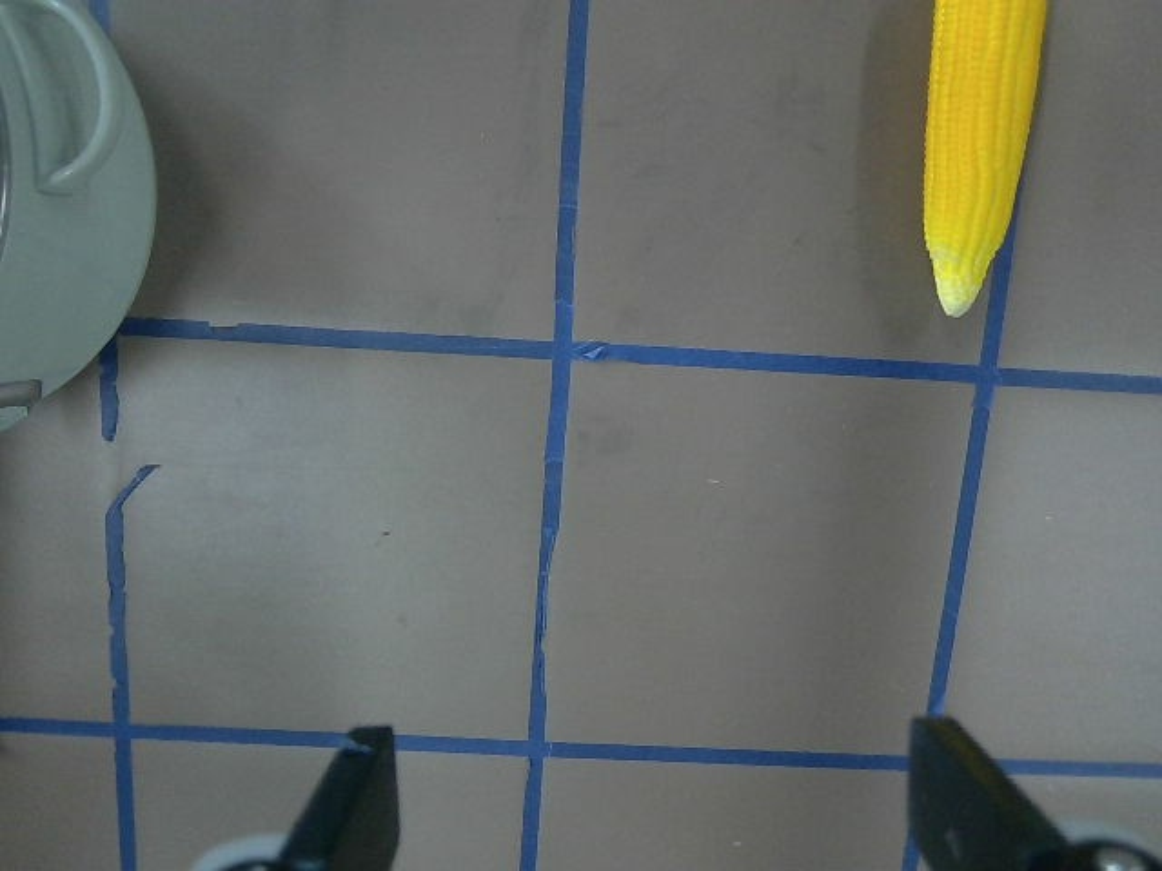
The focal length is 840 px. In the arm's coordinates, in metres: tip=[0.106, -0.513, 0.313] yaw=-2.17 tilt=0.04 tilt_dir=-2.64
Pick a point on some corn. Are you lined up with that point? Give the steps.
Corn: at (986, 40)
Spot straight below the gripper: (592, 473)
Offset right in the image: about 0.189 m
Offset up in the image: about 0.211 m
Image right, in the arm's axes = (cos(yaw), sin(yaw)) = (cos(-2.17), sin(-2.17)) = (-0.564, -0.826)
Image up, in the arm's axes = (-sin(yaw), cos(yaw)) = (0.826, -0.564)
Move = offset right * image right + offset up * image up = 0.189 * (-0.564, -0.826) + 0.211 * (0.826, -0.564) = (0.068, -0.275) m
Goal = tip + move = (0.106, -0.513) + (0.068, -0.275) = (0.174, -0.788) m
Length of the move = sqrt(0.068^2 + (-0.275)^2) = 0.283 m
Lined up (within 0.02 m)? 0.283 >= 0.02, so no
